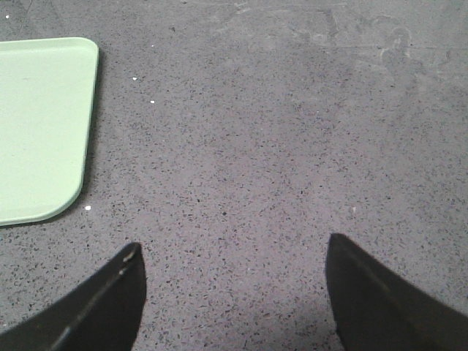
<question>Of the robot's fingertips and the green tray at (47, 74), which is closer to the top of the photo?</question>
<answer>The green tray at (47, 74)</answer>
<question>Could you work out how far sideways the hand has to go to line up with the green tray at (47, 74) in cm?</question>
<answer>Left: 22.2 centimetres</answer>
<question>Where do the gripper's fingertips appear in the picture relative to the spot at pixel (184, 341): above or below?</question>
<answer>Above</answer>
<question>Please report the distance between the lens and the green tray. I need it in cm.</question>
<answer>42.8 centimetres</answer>
